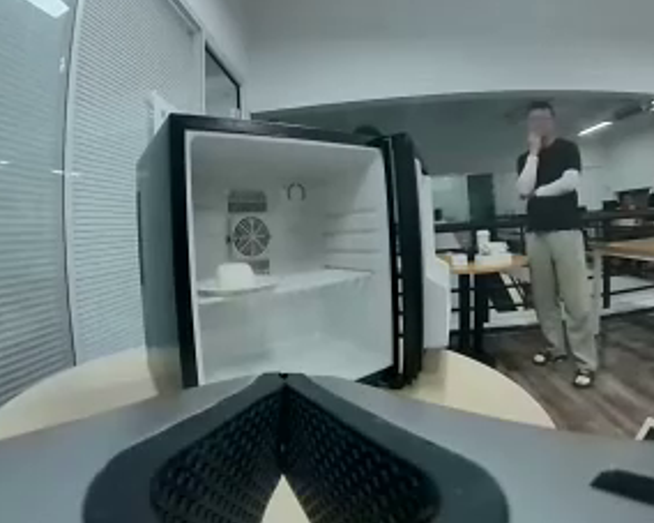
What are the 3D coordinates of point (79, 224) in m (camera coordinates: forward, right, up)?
(0.954, -0.792, 0.099)

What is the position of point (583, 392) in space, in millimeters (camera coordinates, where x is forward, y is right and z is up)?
(1900, 1558, -827)

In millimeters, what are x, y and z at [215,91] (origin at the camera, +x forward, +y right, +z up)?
(2275, -807, 1247)

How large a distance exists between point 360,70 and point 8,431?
10.738ft

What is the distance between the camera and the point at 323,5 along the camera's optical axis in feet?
8.954

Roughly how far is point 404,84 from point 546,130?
129.1cm

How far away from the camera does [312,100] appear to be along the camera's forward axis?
292.8 cm

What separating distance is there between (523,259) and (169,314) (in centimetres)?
241.1

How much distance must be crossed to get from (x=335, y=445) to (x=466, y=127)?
13.764 feet

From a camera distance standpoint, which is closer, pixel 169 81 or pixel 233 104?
pixel 169 81

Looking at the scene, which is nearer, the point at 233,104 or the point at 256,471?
the point at 256,471

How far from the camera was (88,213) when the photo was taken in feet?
3.274

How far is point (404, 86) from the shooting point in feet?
9.412

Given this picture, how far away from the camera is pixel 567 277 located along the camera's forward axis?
213.5cm

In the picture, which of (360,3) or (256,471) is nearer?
(256,471)

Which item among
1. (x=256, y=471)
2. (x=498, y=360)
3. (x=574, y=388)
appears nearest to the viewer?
(x=256, y=471)

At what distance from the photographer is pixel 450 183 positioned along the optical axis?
3783mm

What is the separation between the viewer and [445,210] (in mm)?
3853

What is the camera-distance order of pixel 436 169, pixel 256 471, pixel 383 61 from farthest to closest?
pixel 436 169 > pixel 383 61 > pixel 256 471

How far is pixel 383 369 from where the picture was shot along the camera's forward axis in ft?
2.235

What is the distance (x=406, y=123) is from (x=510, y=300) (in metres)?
2.141

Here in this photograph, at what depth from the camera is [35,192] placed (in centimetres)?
77.2

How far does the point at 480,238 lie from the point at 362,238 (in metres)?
2.009
